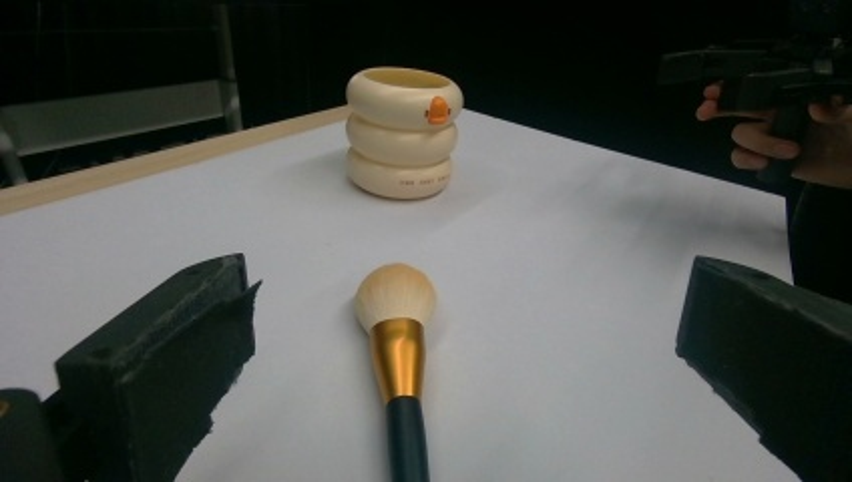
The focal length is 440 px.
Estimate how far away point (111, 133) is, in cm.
159.8
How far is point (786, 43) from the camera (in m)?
0.34
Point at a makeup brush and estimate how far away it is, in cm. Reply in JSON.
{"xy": [394, 296], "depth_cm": 24.1}
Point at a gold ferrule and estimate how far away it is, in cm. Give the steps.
Location: (398, 346)
Endpoints: (373, 362), (423, 357)
Size in pixels = √((423 - 373)² + (362 - 357)²) = 50 px
Real size ≈ 2.5 cm
Depth = focal length · real size / size in pixels = 440 · 2.5 / 50 = 22.0 cm
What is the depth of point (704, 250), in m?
0.38
